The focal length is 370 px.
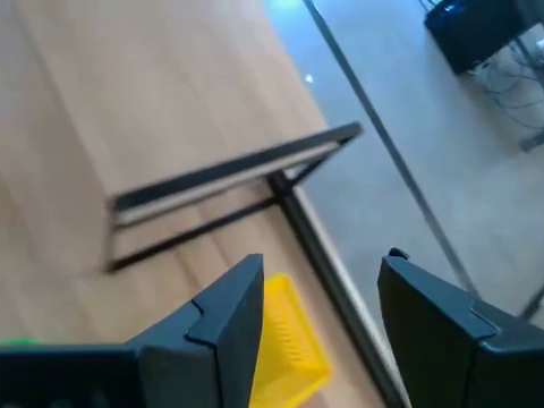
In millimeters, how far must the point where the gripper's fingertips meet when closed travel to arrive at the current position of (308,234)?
339

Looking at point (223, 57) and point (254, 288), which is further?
point (223, 57)

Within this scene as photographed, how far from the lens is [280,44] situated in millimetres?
343

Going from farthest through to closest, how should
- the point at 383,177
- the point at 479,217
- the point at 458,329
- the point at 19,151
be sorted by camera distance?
the point at 479,217
the point at 383,177
the point at 19,151
the point at 458,329

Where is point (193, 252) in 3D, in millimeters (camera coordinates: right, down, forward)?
(-83, 51, 393)

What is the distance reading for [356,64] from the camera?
2.017 m

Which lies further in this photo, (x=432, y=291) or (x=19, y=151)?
(x=19, y=151)

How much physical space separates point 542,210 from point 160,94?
2.859m

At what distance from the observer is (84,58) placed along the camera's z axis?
255 millimetres

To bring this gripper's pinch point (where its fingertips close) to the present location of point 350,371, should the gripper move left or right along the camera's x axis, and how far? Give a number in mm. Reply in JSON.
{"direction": "right", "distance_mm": 77}

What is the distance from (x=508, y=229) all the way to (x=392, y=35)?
139.2 cm

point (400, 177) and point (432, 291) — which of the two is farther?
point (400, 177)

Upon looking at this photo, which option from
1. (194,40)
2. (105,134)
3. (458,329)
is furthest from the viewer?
(194,40)

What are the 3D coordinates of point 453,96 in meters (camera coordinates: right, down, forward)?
(1.197, -0.705, 2.359)

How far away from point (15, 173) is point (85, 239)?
0.086m

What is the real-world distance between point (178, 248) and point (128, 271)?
0.053m

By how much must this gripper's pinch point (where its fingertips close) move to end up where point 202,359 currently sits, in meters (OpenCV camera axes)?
(-0.025, 0.003, -0.056)

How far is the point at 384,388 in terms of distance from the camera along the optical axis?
0.425m

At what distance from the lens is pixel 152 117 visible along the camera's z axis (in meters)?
0.262

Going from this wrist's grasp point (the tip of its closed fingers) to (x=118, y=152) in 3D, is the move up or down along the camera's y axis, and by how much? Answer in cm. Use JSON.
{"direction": "up", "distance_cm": 5.2}

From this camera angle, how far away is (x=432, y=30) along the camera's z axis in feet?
8.109

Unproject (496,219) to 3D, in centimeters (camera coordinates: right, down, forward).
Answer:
(134.5, 9.1, 212.7)

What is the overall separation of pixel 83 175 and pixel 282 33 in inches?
67.22

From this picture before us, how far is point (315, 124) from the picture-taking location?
0.326 metres

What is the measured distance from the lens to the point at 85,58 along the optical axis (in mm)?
255

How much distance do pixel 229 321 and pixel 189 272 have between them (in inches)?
13.06

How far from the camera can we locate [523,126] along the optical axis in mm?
2651
